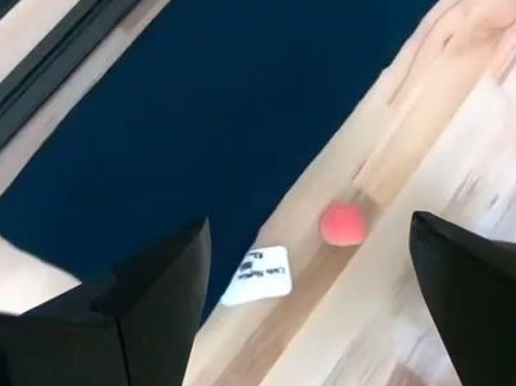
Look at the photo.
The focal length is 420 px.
Input: Work out how far left or right the small white tag is from the claw. No need to be exact.
Output: Around 18 millimetres to the left.
Input: fingertips to the small white tag, forward component along the approach axis only? No need to be exact.
Output: Roughly 147 millimetres.
